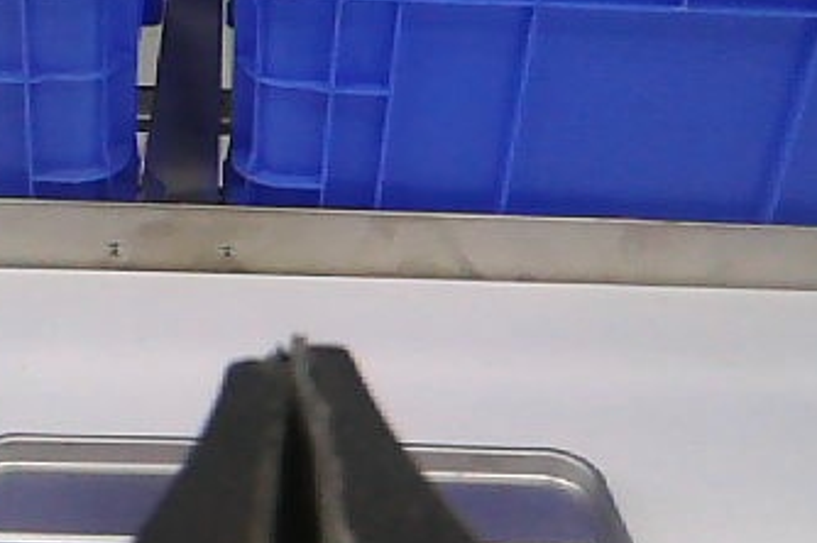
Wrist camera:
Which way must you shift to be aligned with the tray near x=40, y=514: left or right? Left.
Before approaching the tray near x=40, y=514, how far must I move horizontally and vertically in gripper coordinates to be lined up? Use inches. 3.4 in left, 8.3 in down.
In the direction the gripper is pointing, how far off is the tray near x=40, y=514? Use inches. 9.9 in.
